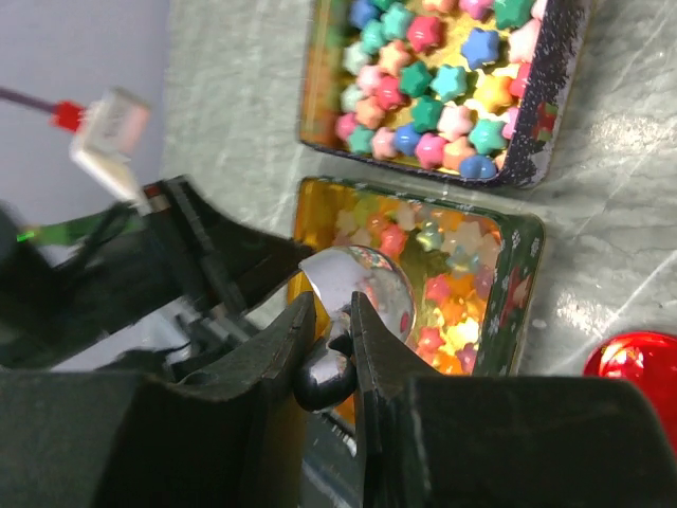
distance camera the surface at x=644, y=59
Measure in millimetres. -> Roughly 204 millimetres.
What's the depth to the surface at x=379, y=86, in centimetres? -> Roughly 30.2 centimetres.
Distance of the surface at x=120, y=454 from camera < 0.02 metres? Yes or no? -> No.
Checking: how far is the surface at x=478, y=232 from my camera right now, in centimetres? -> Roughly 25.7 centimetres.
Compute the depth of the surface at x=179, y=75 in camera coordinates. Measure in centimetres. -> Roughly 57.7 centimetres.
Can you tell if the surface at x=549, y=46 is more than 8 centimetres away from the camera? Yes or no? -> Yes.
